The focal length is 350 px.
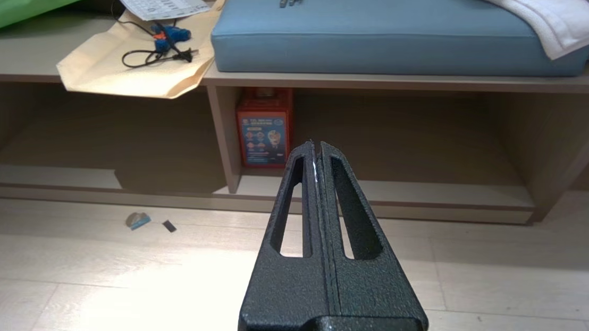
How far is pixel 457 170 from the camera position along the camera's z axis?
97.0 cm

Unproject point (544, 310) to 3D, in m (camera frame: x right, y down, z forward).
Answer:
(0.555, 0.321, 0.770)

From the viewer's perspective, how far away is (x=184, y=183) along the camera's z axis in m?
0.959

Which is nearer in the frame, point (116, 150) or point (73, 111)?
point (116, 150)

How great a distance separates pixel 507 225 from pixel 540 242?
0.080 m

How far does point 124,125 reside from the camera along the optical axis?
44.64 inches

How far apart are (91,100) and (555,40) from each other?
1.346m

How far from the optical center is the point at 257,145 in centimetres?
93.7

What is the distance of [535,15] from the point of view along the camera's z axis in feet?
2.066

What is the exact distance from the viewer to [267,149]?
94.5cm

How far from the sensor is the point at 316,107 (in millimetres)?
1179

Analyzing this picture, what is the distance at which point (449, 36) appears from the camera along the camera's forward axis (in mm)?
637

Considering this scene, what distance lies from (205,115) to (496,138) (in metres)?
0.922

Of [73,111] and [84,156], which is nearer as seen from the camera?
[84,156]

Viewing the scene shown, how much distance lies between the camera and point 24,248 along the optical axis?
88.3 cm

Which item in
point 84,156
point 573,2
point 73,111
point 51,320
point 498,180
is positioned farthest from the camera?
point 73,111

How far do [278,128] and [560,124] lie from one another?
663 mm

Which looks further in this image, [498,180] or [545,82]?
[498,180]

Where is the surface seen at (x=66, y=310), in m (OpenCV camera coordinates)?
(-0.523, 0.331, 0.769)

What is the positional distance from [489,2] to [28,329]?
3.899ft

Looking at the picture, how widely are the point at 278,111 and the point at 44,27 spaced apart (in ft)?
2.116

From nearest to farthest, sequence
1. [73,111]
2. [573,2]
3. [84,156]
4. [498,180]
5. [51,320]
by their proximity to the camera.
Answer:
[573,2]
[51,320]
[498,180]
[84,156]
[73,111]

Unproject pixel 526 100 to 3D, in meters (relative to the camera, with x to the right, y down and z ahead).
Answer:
(0.622, -0.176, 0.938)
